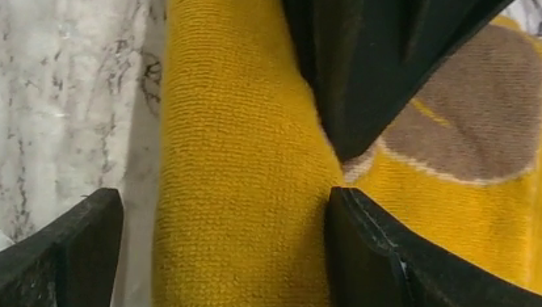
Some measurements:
Q: Of point (214,277) and point (500,226), which sits deeper in the scene?
A: point (500,226)
Q: Which one is less deep in the scene, point (135,213) or point (386,33)?
A: point (386,33)
Q: Estimate how far from the lens point (55,93) is.
A: 16.4 cm
Q: Depth of point (504,46) from the viewer?
A: 19.2 cm
Q: Find the distance between point (500,226) and point (387,57).
A: 8.1 cm
Q: What's the distance to point (387,57) from the camera position?
A: 15.1 cm
